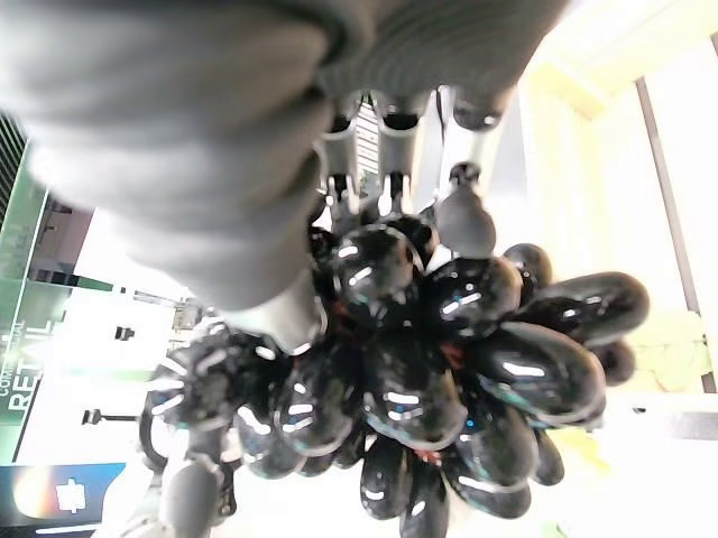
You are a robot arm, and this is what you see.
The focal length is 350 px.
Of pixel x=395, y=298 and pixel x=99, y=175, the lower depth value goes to pixel x=99, y=175.
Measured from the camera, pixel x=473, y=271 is 0.082 m away.
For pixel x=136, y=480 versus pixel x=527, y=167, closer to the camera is pixel x=136, y=480.
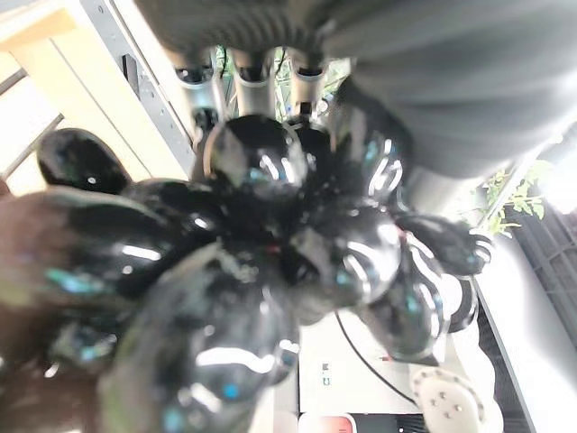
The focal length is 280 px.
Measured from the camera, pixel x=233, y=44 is 0.080 m away.
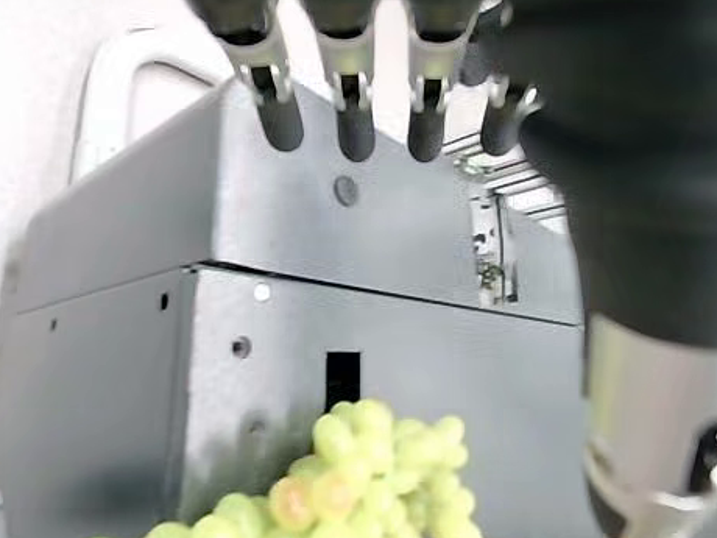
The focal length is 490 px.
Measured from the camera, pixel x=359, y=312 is 0.370 m away.
